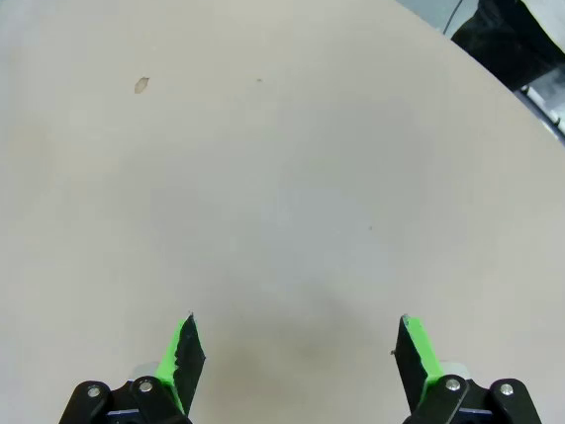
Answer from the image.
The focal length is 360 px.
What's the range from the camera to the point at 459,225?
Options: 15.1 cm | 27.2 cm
27.2 cm
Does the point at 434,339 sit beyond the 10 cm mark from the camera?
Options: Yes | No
Yes
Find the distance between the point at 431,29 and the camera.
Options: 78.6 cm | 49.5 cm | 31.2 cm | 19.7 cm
31.2 cm
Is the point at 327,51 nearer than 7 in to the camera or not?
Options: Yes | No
No
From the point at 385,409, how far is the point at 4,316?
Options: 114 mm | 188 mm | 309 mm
309 mm
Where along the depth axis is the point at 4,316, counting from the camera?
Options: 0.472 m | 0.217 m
0.217 m
